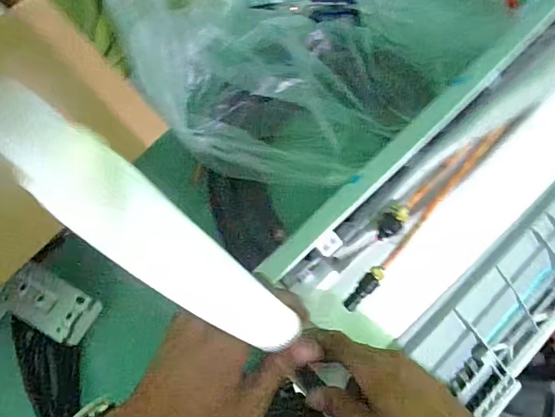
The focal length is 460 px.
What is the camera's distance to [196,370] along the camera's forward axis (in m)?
0.306

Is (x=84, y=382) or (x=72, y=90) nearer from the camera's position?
(x=72, y=90)

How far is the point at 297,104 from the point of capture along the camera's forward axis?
64.3cm

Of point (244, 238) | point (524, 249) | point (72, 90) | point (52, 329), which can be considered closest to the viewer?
point (72, 90)

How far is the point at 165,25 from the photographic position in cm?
64.5

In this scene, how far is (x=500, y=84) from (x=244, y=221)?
383mm

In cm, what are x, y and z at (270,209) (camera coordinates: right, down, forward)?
(-1.1, 0.1, 67.5)

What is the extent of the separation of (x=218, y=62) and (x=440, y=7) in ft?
1.183

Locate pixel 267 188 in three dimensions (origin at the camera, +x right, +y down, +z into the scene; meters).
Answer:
(-0.014, -0.030, 0.665)

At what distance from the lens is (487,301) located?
0.478 meters

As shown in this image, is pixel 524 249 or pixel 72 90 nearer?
pixel 72 90

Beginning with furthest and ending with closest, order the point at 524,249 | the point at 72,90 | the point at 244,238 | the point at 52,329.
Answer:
the point at 244,238, the point at 52,329, the point at 524,249, the point at 72,90

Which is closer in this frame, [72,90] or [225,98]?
[72,90]

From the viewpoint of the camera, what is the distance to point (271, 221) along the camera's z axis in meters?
0.678

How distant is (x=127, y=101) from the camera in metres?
0.468

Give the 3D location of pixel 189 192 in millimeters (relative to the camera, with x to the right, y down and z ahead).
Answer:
(-126, -23, 662)

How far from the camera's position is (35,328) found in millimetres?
600

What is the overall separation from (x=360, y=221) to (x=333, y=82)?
0.299 metres

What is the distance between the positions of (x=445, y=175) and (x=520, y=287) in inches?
6.24

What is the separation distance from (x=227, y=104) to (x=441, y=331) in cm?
40.5

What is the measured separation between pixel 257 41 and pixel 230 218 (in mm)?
255

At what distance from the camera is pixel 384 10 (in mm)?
720

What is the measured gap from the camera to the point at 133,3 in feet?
2.015
